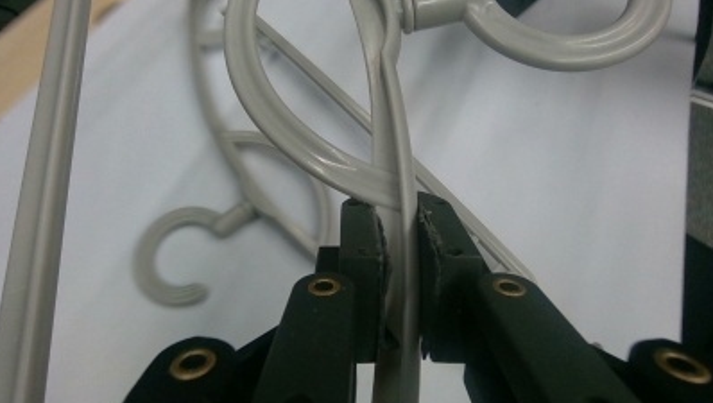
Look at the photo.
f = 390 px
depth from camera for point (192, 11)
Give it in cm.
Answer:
34.1 cm
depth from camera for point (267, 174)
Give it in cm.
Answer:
28.5 cm
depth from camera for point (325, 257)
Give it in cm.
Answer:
9.4 cm
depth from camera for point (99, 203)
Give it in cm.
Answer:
27.3 cm
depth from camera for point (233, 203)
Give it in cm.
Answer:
27.4 cm
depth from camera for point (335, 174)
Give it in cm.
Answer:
11.2 cm
